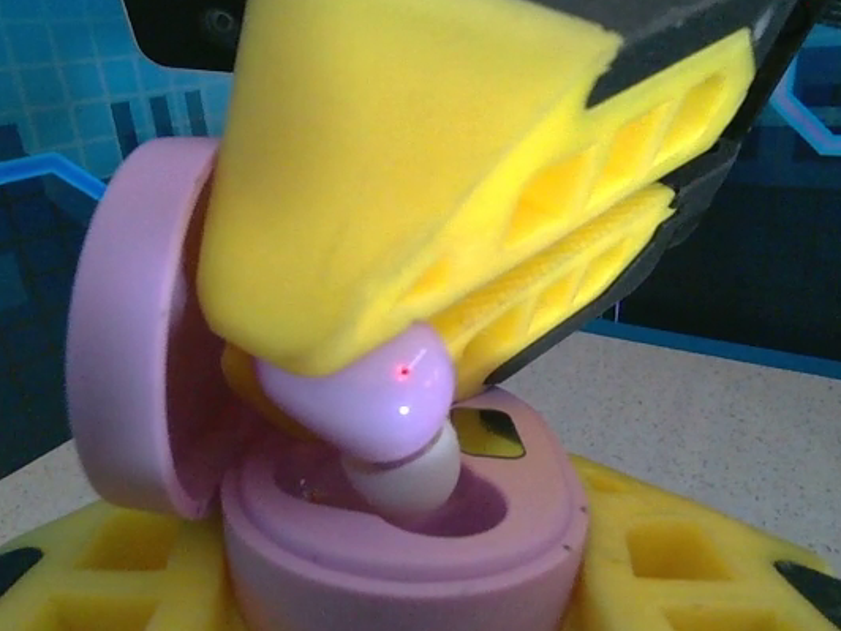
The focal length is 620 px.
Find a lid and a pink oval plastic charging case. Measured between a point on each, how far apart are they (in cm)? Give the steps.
Lid: at (158, 421), depth ≈ 4.8 cm
Pink oval plastic charging case: at (326, 574), depth ≈ 5.0 cm
Gap in the image plane ≈ 1.8 cm
Depth gap = 5.0 - 4.8 = 0.2 cm
Distance = sqrt(gap in the image plane^2 + depth gap^2) = sqrt(1.8^2 + 0.2^2) = 1.8 cm
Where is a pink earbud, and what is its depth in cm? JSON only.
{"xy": [380, 410], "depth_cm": 5.3}
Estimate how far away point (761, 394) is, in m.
0.553
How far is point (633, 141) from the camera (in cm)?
6.3
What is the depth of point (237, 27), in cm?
13.4
